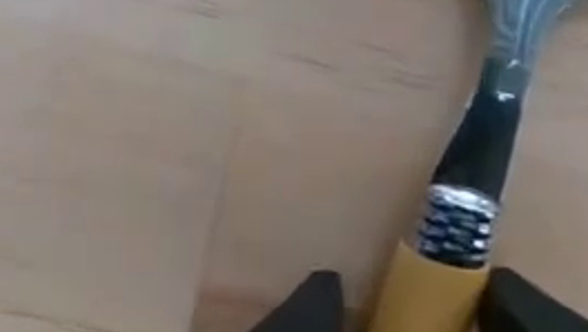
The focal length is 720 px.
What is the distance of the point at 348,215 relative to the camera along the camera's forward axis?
0.106 metres

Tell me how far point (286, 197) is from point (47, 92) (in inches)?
1.44

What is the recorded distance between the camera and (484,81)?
0.095 m

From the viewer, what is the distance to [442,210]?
96 millimetres

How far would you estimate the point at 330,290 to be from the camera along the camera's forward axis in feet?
0.316

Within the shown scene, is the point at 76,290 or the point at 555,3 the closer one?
the point at 555,3

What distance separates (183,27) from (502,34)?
0.042 metres

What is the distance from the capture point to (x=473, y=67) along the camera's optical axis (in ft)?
0.320

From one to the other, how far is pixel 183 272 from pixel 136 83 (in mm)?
29

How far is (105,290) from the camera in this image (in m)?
0.113

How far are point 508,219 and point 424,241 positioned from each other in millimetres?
16

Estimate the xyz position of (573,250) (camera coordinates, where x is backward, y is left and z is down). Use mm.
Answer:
(-104, -42, 13)

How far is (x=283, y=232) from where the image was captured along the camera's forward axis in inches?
4.23

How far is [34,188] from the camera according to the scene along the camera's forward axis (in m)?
0.109

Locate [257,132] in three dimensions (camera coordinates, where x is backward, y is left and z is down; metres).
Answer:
(-0.103, 0.005, -0.005)

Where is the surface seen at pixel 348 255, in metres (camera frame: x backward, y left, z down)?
(-0.108, -0.008, 0.013)

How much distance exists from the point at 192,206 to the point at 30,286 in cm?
2.9

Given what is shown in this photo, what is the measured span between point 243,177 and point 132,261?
22 mm

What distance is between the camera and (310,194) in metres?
0.105
